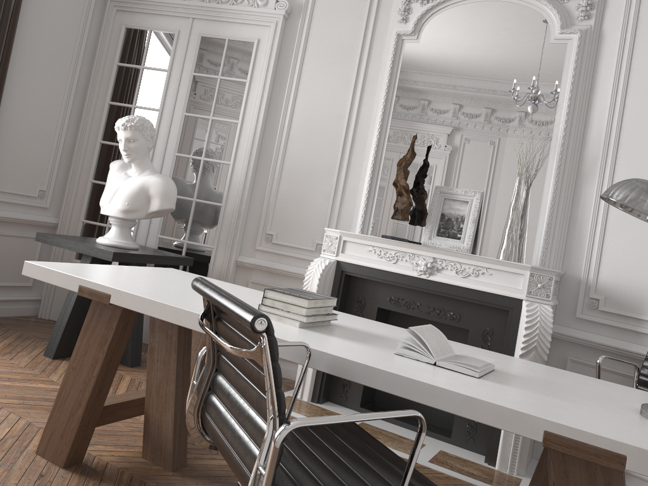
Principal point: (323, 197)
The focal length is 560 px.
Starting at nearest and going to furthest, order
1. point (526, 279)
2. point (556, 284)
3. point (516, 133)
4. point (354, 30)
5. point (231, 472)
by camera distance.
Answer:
point (231, 472) → point (526, 279) → point (556, 284) → point (516, 133) → point (354, 30)

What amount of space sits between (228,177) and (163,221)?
0.64 metres

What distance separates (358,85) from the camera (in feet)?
14.1

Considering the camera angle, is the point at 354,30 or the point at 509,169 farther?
the point at 354,30

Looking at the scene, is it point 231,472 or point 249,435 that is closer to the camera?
point 249,435

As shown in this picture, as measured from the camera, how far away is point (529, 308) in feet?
10.1

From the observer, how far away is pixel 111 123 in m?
4.63

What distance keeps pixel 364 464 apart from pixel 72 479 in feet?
4.44

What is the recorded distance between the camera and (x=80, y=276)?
2.21m

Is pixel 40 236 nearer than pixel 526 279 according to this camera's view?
No

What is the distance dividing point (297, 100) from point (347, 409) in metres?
2.29

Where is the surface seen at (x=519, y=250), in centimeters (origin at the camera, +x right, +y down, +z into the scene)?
(125, 34, 358)

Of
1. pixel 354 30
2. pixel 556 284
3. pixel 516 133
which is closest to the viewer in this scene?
pixel 556 284

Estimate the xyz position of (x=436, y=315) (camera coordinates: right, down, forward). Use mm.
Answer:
(702, 737, 3496)

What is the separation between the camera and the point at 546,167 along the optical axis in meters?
3.58

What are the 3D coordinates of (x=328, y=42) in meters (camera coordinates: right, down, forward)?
(0.03, -1.22, 4.38)

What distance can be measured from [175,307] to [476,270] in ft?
6.46

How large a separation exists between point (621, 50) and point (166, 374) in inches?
126

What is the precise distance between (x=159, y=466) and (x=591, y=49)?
3410mm

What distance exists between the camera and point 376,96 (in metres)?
4.24

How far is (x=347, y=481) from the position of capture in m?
1.30

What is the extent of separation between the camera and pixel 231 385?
136 cm

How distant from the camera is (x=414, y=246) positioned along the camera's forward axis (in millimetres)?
3482
